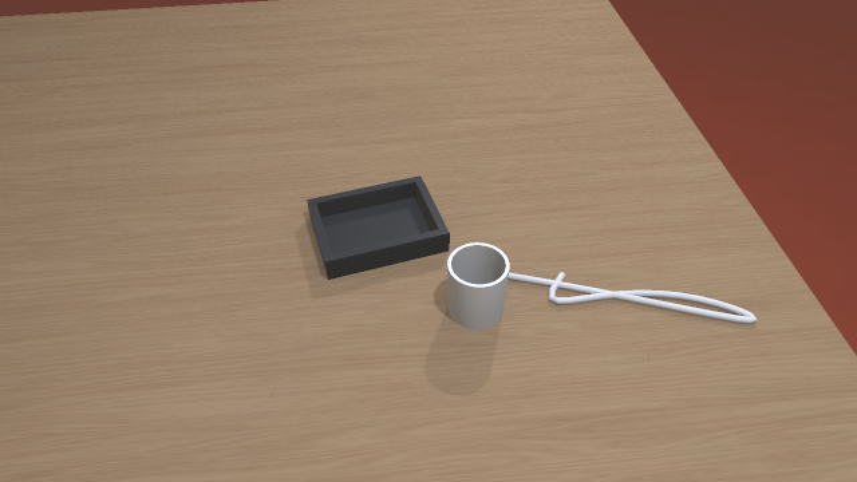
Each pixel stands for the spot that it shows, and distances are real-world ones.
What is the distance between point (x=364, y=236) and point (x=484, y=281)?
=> Approx. 10.0 cm
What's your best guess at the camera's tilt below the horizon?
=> Approx. 44 deg
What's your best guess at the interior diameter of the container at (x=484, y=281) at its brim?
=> Approx. 3.4 cm
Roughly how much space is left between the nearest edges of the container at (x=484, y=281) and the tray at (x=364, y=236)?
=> Approx. 3.8 cm
